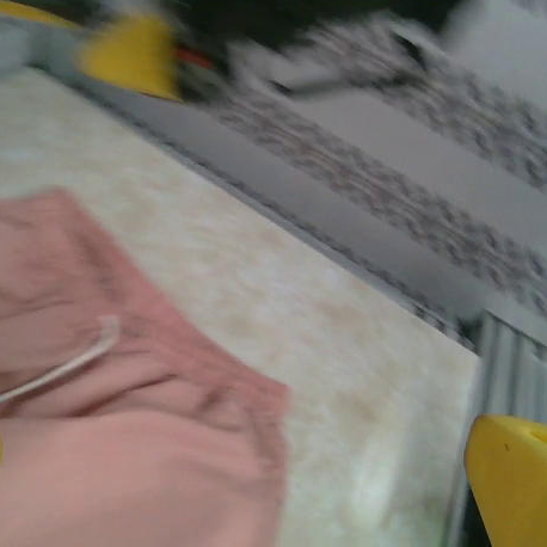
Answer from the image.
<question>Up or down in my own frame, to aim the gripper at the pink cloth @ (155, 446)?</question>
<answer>It's down.</answer>
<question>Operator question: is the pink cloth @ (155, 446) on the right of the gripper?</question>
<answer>No.</answer>
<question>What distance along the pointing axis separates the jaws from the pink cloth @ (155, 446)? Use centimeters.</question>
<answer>Around 17.8 cm forward.</answer>
